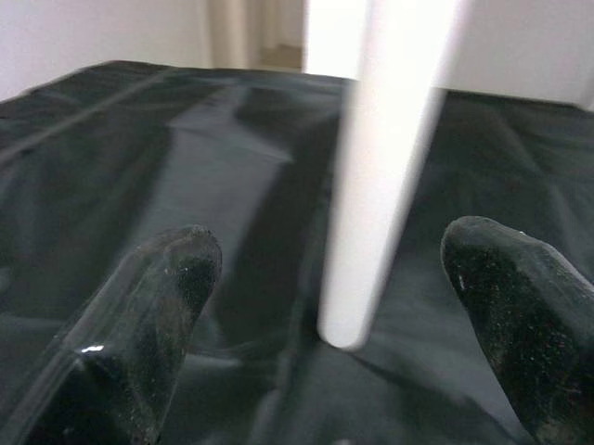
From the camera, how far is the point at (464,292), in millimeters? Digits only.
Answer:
89
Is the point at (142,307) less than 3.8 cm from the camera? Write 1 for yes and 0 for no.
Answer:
0
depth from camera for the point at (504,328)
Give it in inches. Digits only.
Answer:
2.9
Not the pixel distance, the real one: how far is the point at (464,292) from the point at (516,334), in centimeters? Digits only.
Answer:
1.9
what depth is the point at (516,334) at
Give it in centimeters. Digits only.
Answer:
7.0
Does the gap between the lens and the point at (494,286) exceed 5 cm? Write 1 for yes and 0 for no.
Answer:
1
